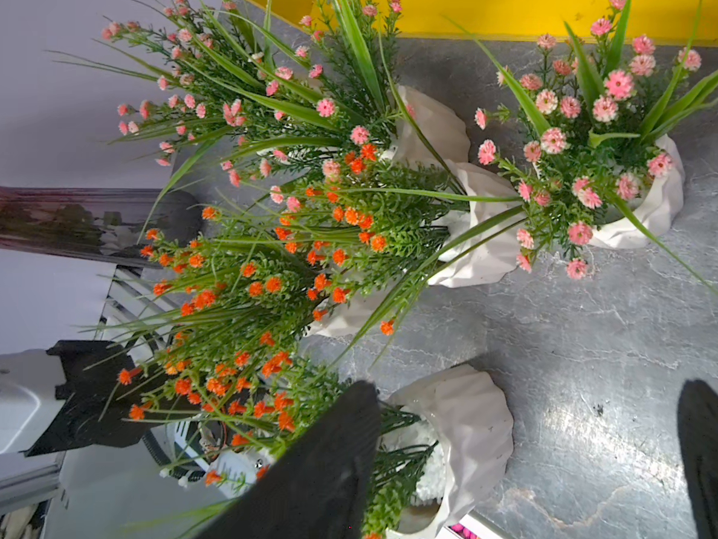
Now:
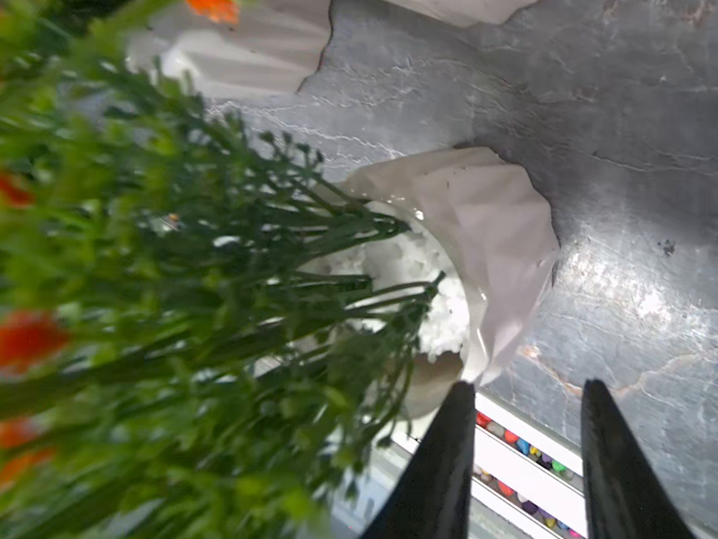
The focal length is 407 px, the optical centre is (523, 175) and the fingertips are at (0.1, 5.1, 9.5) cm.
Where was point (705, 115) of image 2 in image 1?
[605, 326]
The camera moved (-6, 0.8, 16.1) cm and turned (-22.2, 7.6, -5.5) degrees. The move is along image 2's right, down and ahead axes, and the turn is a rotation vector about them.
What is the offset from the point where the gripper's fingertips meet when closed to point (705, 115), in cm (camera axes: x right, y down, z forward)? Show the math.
Same point in image 1: (605, 326)
Lens distortion: small
Corrected for the turn = (605, 326) rotated by (22.2, -7.6, 5.5) degrees = (540, 165)
Parallax in x = 540 − 705 = -165 px
Pixels from centre = 540 − 523 = 17 px
Depth = (focal length × move right − pixels from centre × move ahead) / parallax = (407 × (-6) − 17 × 16.1) / (-165) = (-2442 − 273.7) / (-165) = -2715.7 / (-165) = 16.5 cm
Right of the camera ≈ 7.3 cm
Down from the camera ≈ -2.2 cm
Offset = (right, down, depth) − fingertips = (7.3, -2.2, 16.5) − (0.1, 5.1, 9.5) = (7.2, -7.3, 7.0) cm
Between the fingers? no
